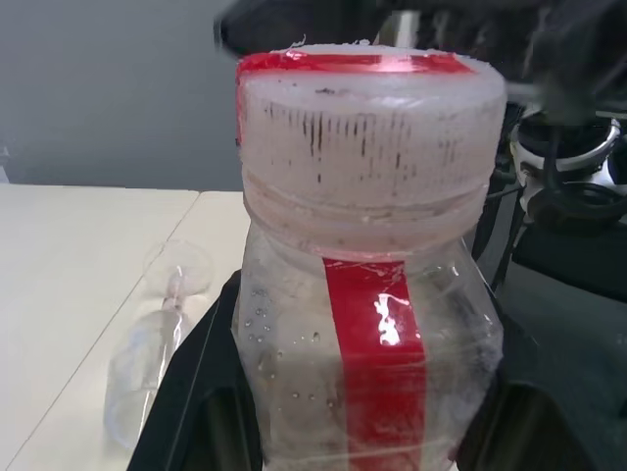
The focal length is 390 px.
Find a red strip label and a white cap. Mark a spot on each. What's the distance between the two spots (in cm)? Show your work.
Red strip label: at (382, 348), depth: about 5.6 cm
White cap: at (366, 161), depth: about 5.4 cm
Difference across the image: about 2.7 cm
Depth difference = 5.6 - 5.4 = 0.2 cm
Distance = sqrt(difference across the image^2 + depth difference^2) = sqrt(2.7^2 + 0.2^2) = 2.7 cm
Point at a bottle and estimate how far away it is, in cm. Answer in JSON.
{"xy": [368, 333], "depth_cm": 5.7}
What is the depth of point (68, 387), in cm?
29.5
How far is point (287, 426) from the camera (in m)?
0.063
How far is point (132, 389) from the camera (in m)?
0.260
